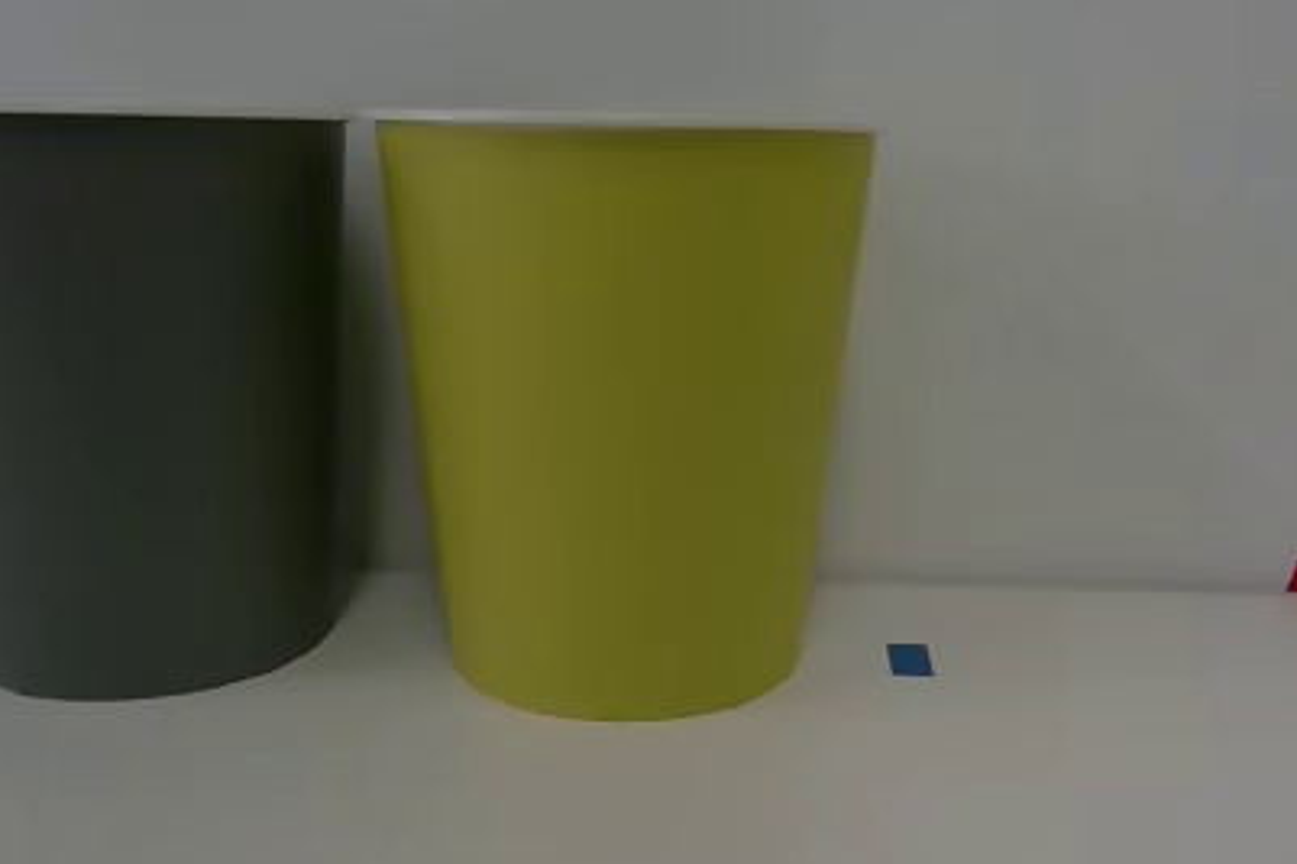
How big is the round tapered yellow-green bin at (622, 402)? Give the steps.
Actual span ≈ 22.6 cm
Opposite edges: (615, 717), (626, 122)
Apparent span = √((626 - 615)² + (717 - 122)²) = 595 px
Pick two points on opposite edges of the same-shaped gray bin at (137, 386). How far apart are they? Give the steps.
Actual span ≈ 22.6 cm
Opposite edges: (139, 118), (139, 694)
Apparent span = 694 - 118 = 576 px
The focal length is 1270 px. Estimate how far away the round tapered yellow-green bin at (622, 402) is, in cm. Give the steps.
Depth = focal length · actual span / apparent span = 1270 · 22.6 / 595 = 48.2 cm
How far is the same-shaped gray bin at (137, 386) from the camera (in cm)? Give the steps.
Depth = focal length · actual span / apparent span = 1270 · 22.6 / 576 = 49.8 cm
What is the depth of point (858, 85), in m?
0.593
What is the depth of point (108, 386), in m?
0.467
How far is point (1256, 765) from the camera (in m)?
0.495
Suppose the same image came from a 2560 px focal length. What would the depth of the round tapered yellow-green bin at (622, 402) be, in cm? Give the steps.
Depth = focal length · actual span / apparent span = 2560 · 22.6 / 595 = 97.2 cm
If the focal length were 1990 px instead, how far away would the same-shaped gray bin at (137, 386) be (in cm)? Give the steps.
Depth = focal length · actual span / apparent span = 1990 · 22.6 / 576 = 78.1 cm
